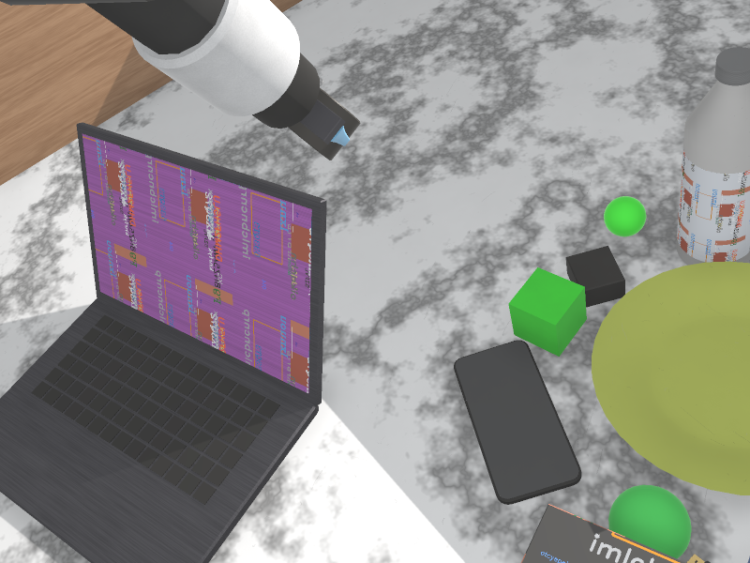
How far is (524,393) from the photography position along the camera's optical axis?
2.237ft

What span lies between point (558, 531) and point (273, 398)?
310 mm

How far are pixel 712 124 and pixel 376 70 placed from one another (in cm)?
54.5

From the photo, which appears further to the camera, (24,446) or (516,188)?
(516,188)

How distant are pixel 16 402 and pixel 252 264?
1.044ft

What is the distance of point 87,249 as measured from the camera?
968 mm

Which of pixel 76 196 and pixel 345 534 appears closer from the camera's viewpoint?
pixel 345 534

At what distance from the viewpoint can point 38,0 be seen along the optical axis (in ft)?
1.03

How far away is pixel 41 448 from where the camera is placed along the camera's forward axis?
768 mm

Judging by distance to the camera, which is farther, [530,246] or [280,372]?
[530,246]

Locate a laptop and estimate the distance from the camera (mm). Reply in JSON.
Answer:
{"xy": [172, 358], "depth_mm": 801}

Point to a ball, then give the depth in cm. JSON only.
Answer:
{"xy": [652, 519], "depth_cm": 54.1}

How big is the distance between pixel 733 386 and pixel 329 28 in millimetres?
783

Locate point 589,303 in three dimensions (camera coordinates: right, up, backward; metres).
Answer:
(0.200, -0.021, -0.728)

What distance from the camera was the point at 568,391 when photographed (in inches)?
26.84

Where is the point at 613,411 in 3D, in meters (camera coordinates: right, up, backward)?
(0.195, -0.106, -0.638)

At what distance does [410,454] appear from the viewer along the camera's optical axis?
680 millimetres

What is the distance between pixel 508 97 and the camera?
95.8 cm

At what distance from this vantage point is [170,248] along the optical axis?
77.6cm
